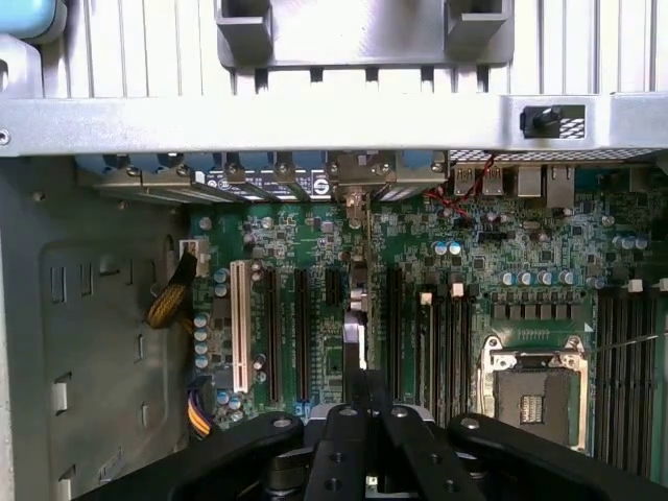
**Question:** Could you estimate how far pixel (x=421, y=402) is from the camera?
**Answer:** about 10.9 in

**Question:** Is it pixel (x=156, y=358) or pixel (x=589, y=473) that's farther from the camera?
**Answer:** pixel (x=156, y=358)

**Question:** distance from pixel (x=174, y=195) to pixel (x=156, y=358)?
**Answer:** about 3.9 in

